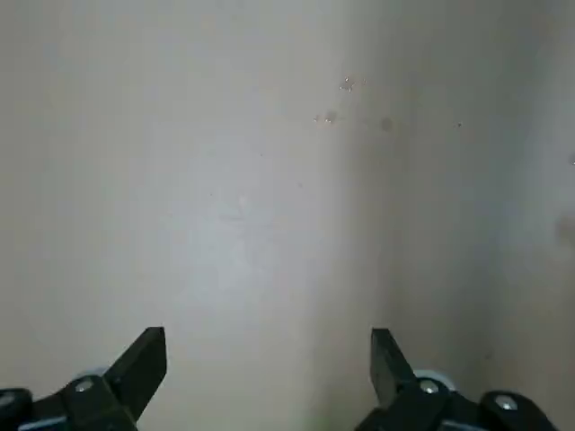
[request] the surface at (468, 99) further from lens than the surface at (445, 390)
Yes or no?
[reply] Yes.
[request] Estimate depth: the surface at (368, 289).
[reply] It's roughly 580mm from the lens.
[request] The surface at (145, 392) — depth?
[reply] That's 124mm.
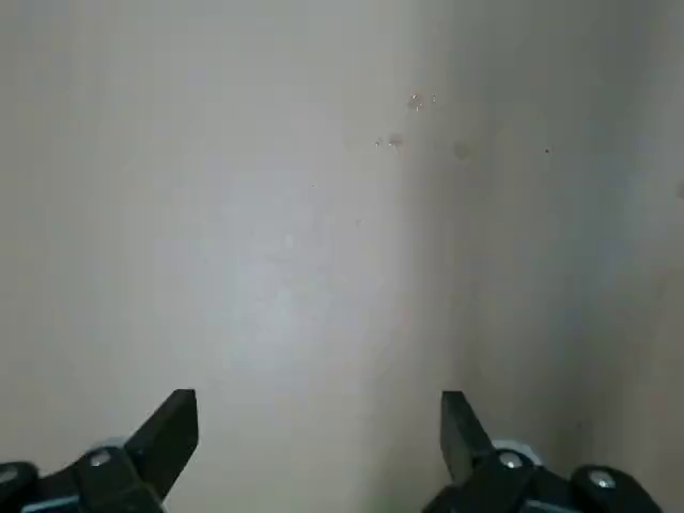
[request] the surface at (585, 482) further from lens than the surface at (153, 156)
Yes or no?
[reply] No.
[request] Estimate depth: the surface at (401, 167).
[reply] It's roughly 536mm from the lens.
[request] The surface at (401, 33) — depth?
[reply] That's 503mm.
